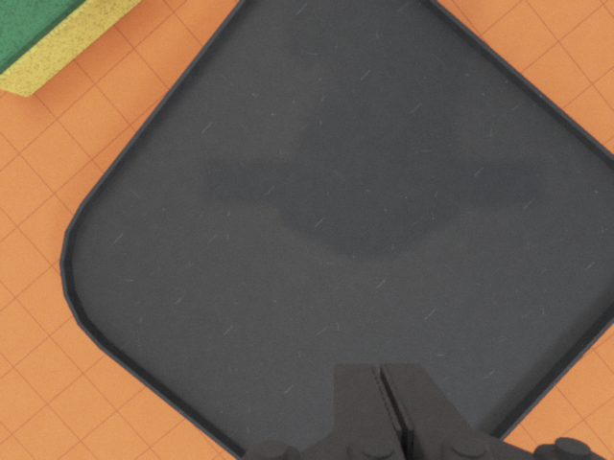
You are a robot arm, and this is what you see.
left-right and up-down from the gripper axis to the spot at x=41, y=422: left: 151mm, down: 68mm
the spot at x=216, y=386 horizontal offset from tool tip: left: 60mm
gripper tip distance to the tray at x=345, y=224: 115mm
